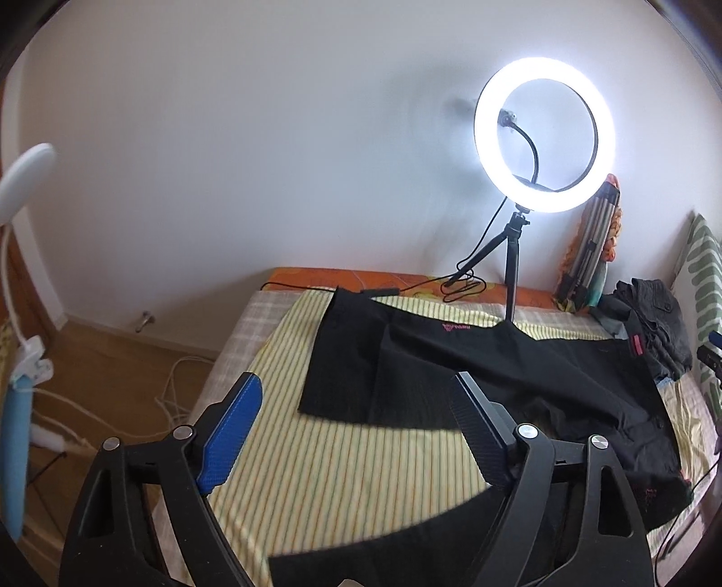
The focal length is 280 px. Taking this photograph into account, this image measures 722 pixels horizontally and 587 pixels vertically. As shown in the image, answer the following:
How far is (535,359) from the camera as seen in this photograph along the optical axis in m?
0.326

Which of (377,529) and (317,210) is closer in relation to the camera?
(377,529)

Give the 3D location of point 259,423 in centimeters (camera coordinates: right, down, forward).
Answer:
(-10.9, 14.4, 28.1)

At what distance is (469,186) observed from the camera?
0.447 meters

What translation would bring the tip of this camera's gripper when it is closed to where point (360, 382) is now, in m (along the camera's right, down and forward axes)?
(0.007, 0.070, 0.202)

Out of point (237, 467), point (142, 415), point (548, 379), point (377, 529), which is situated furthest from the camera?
point (142, 415)

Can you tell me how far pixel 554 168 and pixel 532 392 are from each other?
0.410m

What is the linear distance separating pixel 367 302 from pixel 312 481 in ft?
0.866

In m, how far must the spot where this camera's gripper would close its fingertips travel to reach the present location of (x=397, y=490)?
0.189

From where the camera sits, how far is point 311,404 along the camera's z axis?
30.5 cm

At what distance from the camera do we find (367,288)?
520 mm

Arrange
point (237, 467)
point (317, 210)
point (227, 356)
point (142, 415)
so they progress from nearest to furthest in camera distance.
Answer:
1. point (237, 467)
2. point (227, 356)
3. point (317, 210)
4. point (142, 415)

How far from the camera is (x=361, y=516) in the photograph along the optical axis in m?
0.204

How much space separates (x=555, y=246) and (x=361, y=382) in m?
0.504

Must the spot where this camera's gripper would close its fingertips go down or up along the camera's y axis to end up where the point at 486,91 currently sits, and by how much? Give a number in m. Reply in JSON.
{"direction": "up", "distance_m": 0.306}

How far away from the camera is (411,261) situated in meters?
0.550

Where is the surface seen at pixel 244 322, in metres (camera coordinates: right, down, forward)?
(-0.178, 0.039, 0.421)

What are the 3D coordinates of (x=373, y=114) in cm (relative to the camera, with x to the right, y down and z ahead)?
(2.9, -29.9, 38.1)

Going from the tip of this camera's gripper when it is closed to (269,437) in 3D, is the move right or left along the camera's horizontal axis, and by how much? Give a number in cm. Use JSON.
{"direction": "left", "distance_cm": 9.4}

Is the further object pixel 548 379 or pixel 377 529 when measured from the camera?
pixel 548 379

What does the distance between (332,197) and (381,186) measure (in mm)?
90

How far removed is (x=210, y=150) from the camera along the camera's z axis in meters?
0.420

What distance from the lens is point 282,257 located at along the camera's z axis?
0.560m

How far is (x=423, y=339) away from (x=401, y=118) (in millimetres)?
352

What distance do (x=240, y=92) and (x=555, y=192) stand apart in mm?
558

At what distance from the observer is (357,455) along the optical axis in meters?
0.260

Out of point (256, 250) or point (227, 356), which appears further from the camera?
point (256, 250)
